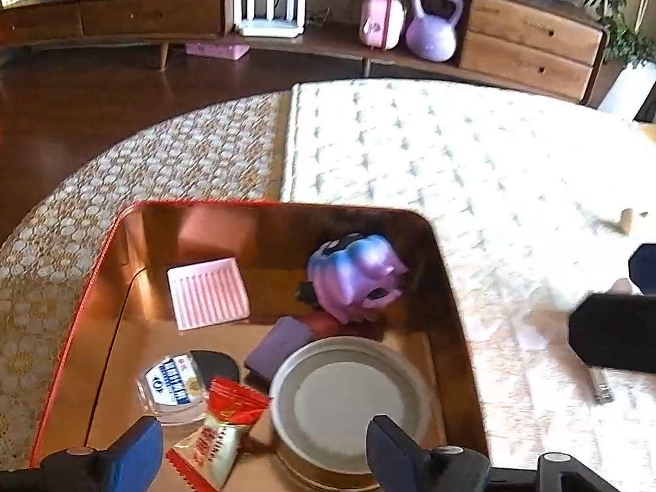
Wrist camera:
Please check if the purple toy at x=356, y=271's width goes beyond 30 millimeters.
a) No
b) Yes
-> b
